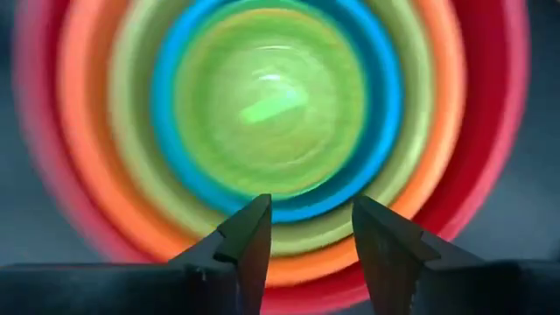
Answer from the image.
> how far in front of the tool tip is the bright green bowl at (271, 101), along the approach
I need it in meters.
0.107 m
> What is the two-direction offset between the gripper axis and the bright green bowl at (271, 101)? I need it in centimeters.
Left: 1.7 cm / up: 2.3 cm
